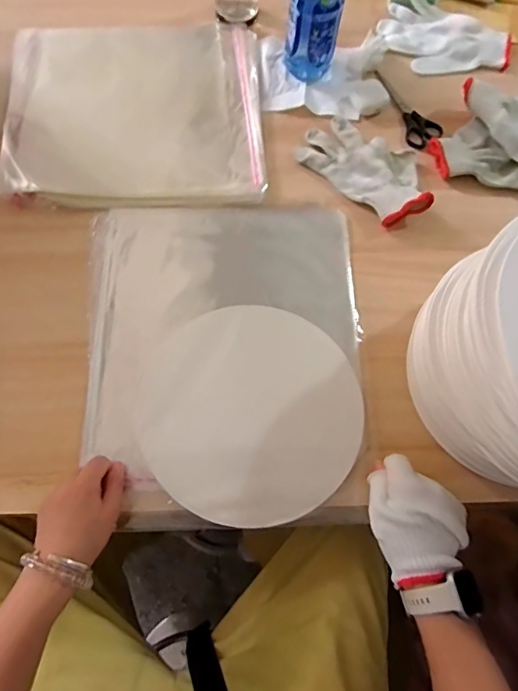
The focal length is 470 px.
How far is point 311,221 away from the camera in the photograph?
23.72 inches

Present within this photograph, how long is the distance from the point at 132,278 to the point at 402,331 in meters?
0.326

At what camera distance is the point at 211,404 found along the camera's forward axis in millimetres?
519

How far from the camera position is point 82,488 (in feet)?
1.406

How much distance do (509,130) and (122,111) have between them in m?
0.519

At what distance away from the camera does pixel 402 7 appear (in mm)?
725

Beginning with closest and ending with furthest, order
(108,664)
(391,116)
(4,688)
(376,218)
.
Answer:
(4,688)
(108,664)
(376,218)
(391,116)

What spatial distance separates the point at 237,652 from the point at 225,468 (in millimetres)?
213

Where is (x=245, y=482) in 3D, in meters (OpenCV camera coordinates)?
(-0.014, 0.143, 0.487)

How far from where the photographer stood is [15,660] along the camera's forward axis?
0.366 meters

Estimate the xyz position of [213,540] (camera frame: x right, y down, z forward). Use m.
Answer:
(-0.091, 0.390, 0.924)

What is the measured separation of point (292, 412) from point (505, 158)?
0.453m

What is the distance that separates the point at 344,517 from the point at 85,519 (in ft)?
0.813

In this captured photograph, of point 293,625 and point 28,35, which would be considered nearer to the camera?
point 293,625

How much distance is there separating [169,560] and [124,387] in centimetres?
77.9

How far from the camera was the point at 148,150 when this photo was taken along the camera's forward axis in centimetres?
62.8

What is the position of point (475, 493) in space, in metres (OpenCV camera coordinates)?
(0.226, 0.155, 0.490)

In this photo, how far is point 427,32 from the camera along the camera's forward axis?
2.362 feet

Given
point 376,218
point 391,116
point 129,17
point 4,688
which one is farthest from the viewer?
point 129,17

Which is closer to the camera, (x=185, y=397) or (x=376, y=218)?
(x=185, y=397)

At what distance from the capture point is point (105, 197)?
0.594 m

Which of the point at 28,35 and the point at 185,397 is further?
the point at 28,35

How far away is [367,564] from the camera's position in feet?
1.733
